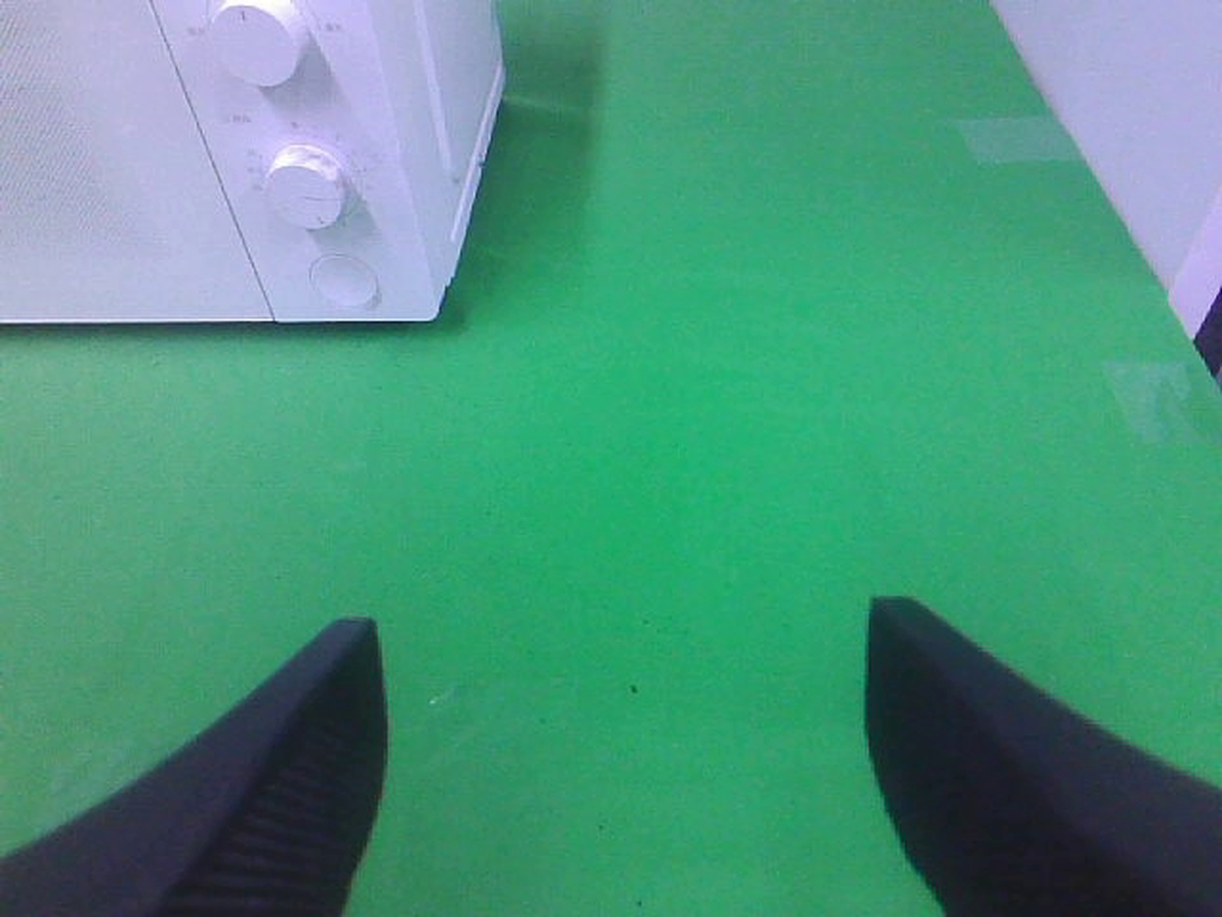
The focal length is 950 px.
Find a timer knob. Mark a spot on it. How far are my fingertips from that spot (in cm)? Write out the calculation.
Where the fingertips would meet: at (614, 671), depth ≈ 12.0 cm
Timer knob: at (308, 190), depth ≈ 45.1 cm
Forward = object depth − fingertip depth = 45.1 − 12.0 = 33.1 cm
Right of the fingertips ≈ -14.3 cm
Down from the fingertips ≈ -14.1 cm
Straight-line distance = √(forward² + right² + down²) = √(33.1² + (-14.3)² + (-14.1)²) = 38.7 cm
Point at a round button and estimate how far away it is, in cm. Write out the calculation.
Location: (260, 37)
Edge pixels: (212, 43), (308, 43)
Size in the image = 308 − 212 = 96 px
Physical size ≈ 3.9 cm
Distance from the camera = focal length × physical size ÷ size in the image = 950 × 3.9 ÷ 96 = 38.6 cm
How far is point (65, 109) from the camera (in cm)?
44.5
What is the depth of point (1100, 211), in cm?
60.8
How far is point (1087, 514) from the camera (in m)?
0.44
